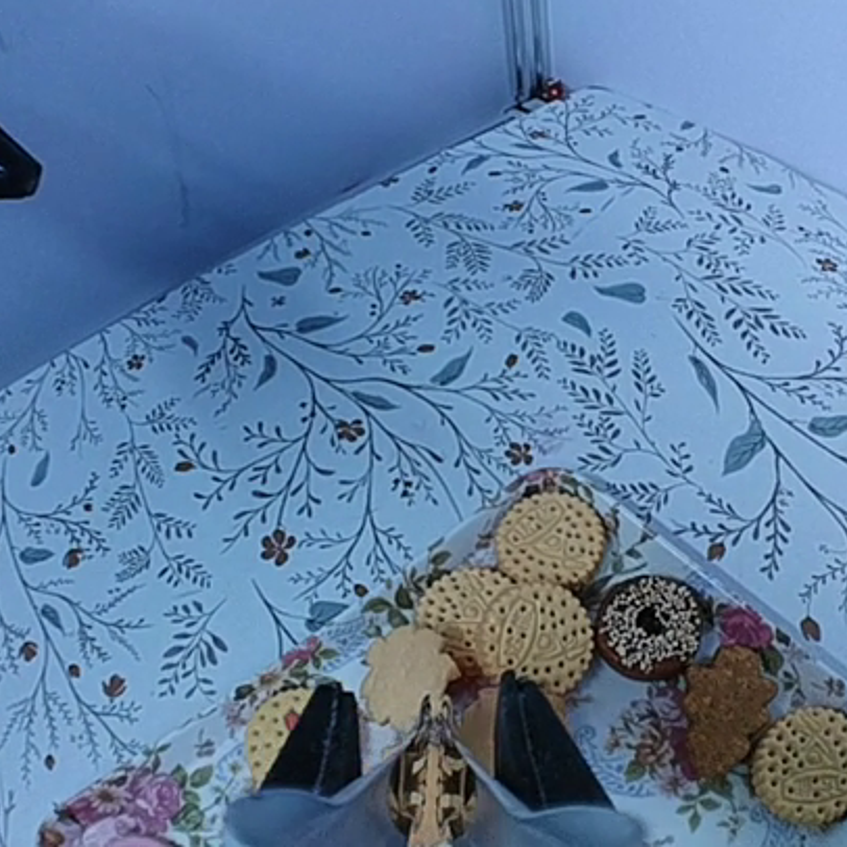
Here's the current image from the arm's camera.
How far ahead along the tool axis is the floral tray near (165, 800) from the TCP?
7.3 cm
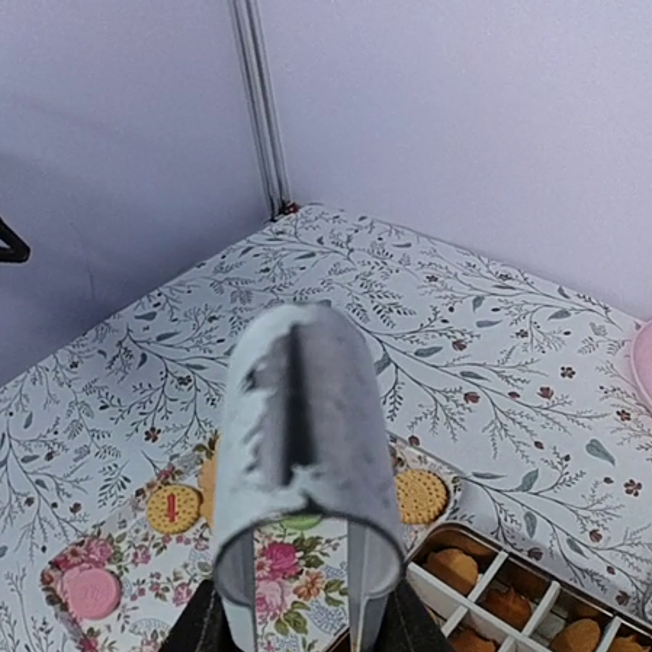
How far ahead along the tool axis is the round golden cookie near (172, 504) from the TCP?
23.2 cm
